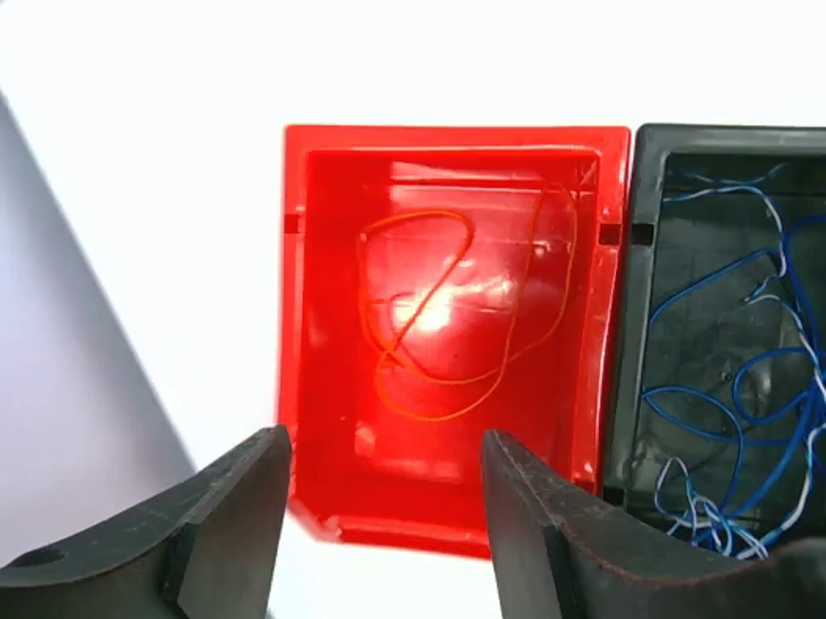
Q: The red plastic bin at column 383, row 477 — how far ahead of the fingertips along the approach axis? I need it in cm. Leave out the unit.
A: 7.3
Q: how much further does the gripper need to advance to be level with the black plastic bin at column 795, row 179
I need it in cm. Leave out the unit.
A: 14.0
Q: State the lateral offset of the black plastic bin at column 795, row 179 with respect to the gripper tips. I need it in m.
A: right: 0.169
